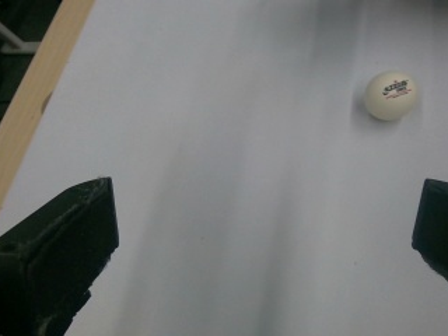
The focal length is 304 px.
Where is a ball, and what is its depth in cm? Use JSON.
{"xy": [391, 95], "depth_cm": 23.2}
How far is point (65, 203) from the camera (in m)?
0.068
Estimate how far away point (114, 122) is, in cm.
33.8
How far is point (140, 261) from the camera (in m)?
0.270
